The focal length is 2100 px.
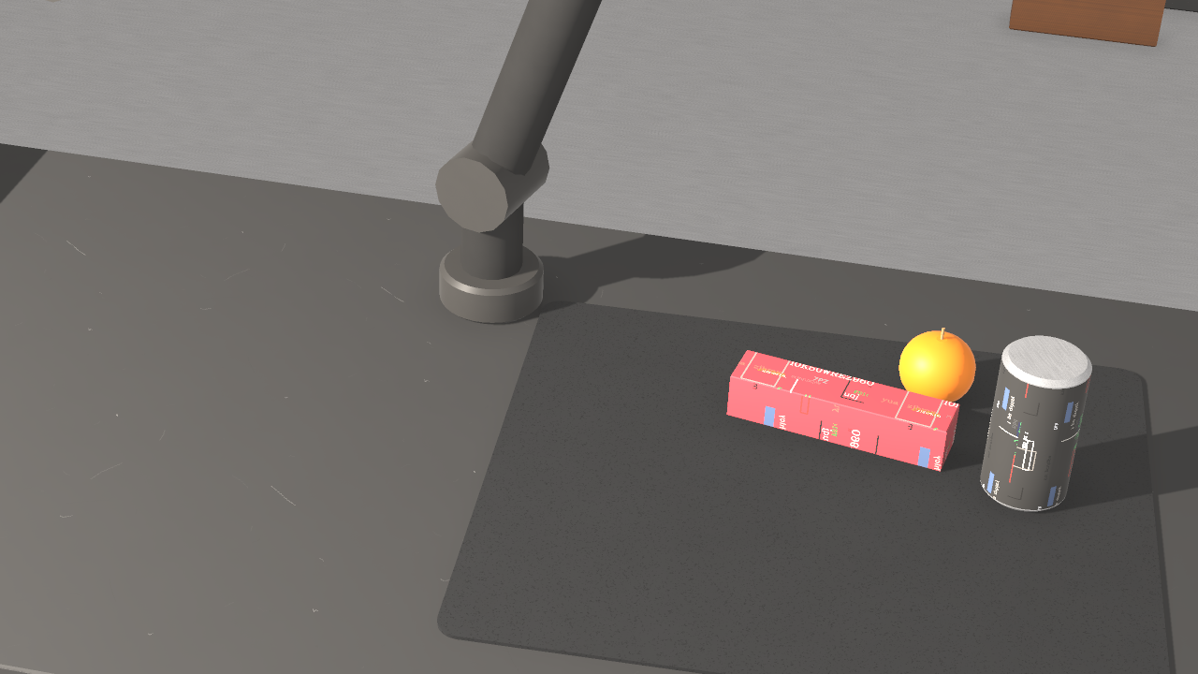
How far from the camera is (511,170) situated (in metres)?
1.715

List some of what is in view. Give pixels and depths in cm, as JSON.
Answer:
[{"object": "box", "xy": [843, 410], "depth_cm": 163.6}]

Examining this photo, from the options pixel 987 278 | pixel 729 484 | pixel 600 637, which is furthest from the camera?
pixel 987 278

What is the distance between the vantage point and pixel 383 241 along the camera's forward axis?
188.8 cm

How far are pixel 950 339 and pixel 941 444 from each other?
0.352 ft

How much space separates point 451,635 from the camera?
4.769 feet

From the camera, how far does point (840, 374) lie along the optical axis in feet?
5.474

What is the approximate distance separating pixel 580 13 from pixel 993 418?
1.442 feet

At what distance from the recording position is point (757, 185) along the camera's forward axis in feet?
11.908

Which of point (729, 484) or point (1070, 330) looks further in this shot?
point (1070, 330)

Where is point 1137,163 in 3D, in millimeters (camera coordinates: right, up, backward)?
(962, 310, -3752)

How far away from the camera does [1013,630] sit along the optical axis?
4.859 ft

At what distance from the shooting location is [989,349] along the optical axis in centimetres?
178.2

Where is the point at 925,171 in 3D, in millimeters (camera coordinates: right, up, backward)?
(573, 290, -3695)

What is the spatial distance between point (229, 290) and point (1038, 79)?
2532 millimetres

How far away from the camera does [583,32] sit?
5.352 ft

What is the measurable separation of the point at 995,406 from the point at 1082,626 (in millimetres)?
181

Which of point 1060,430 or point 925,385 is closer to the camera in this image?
point 1060,430
